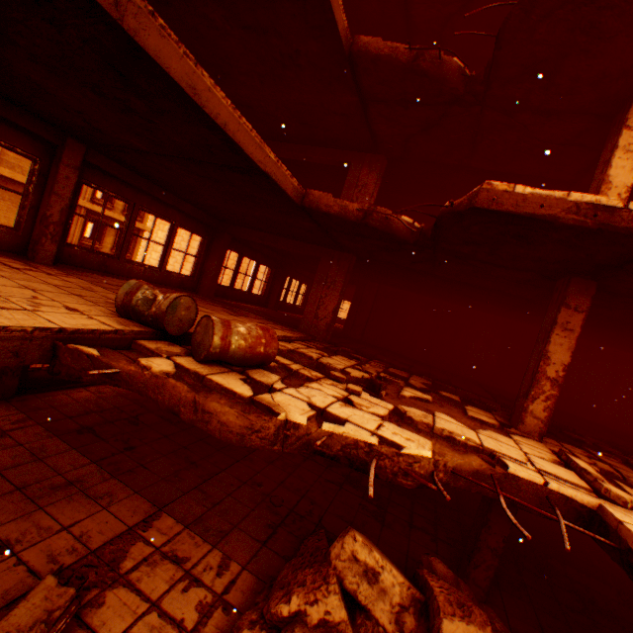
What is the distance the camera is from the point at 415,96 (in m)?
6.55

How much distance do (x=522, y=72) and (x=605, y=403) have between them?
11303 millimetres

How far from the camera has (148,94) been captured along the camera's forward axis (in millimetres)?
3662

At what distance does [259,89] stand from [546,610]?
41.0ft

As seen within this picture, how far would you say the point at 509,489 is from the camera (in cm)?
339

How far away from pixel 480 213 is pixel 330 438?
3369mm

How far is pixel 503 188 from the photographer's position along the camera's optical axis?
3.88 meters

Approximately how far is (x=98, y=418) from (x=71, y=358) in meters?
5.27

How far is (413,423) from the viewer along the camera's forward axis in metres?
4.02

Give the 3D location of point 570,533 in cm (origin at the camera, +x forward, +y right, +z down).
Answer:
(886, 710, 608)

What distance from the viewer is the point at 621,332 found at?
324 inches

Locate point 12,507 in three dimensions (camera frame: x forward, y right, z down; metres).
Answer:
(4.35, -4.18, 2.63)

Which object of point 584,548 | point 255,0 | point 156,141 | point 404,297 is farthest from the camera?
point 404,297

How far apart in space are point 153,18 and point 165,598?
20.3 ft

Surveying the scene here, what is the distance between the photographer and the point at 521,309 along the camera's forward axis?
933 centimetres

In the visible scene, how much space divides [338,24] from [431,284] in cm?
688

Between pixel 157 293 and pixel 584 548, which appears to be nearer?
pixel 157 293

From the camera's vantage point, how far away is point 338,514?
6441 millimetres

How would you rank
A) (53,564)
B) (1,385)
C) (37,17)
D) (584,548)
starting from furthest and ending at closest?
(584,548) → (1,385) → (53,564) → (37,17)

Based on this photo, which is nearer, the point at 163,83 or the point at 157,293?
the point at 163,83

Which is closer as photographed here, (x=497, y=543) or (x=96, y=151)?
(x=497, y=543)

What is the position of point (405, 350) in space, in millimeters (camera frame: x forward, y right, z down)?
(13469, 3767, 1452)

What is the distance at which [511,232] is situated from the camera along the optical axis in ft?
14.7
